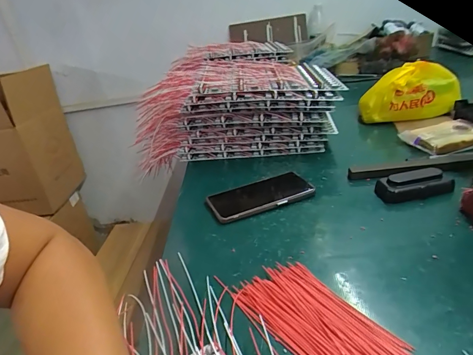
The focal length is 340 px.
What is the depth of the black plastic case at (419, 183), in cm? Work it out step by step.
Edges: (374, 193), (452, 178)
True span ≈ 11.9 cm
Span in the image = √((452 − 374)² + (193 − 178)²) = 79 px
Distance = focal length × true span / span in the image = 340 × 11.9 / 79 = 51.2 cm
